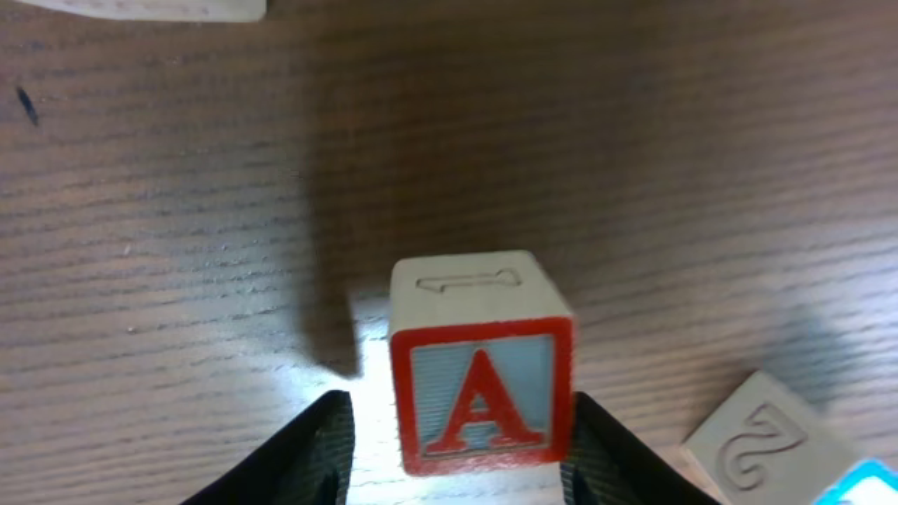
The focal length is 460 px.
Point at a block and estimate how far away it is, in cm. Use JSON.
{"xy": [481, 320], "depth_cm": 7.3}
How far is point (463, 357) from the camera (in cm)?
7.3
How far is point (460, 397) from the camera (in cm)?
7.5
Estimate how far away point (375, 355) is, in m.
0.102
